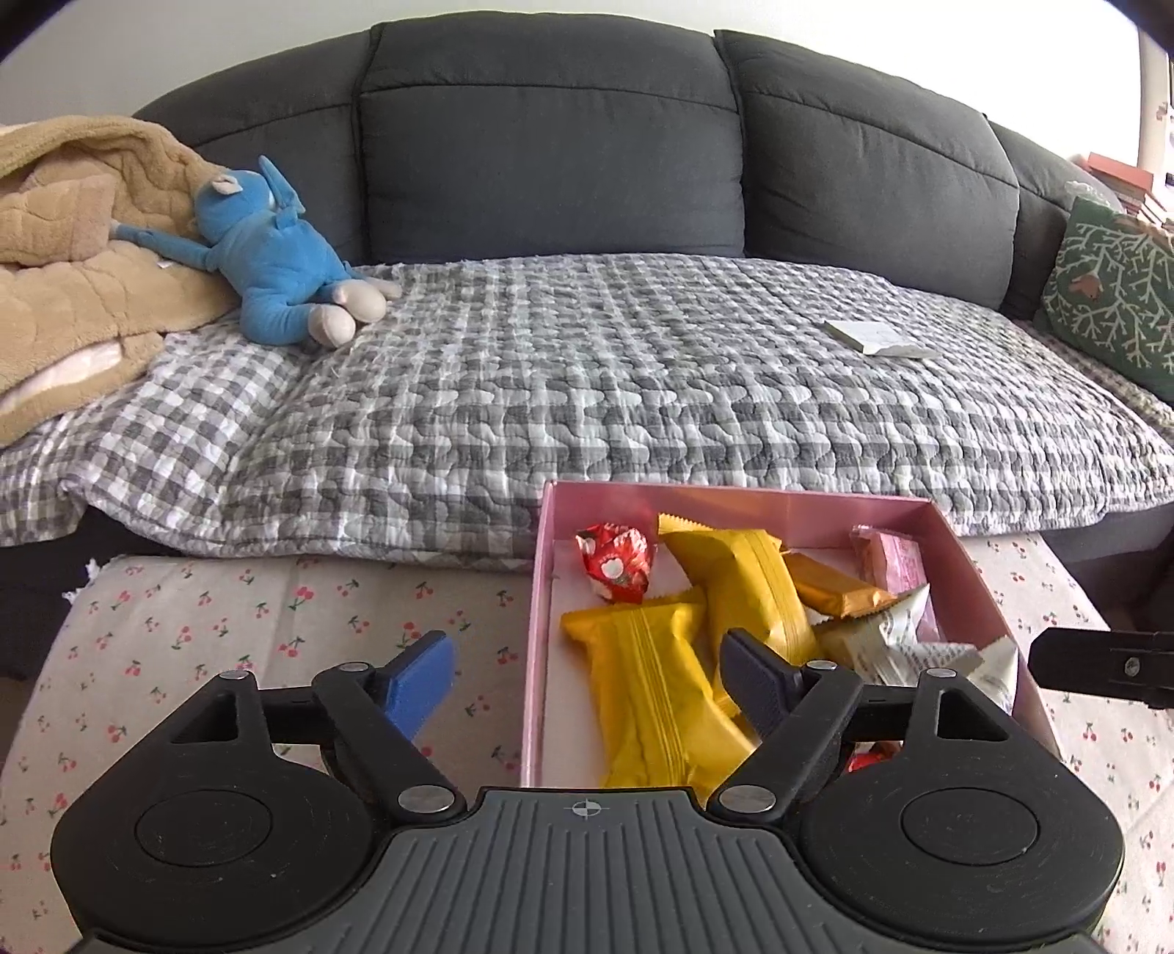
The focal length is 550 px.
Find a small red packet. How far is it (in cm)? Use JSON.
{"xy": [617, 558], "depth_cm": 27.2}
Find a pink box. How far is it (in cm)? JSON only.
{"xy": [560, 730], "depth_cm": 23.5}
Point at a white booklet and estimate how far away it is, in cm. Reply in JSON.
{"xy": [878, 339], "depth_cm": 45.1}
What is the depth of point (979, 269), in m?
0.741
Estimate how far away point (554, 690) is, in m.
0.252
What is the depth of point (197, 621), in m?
0.275
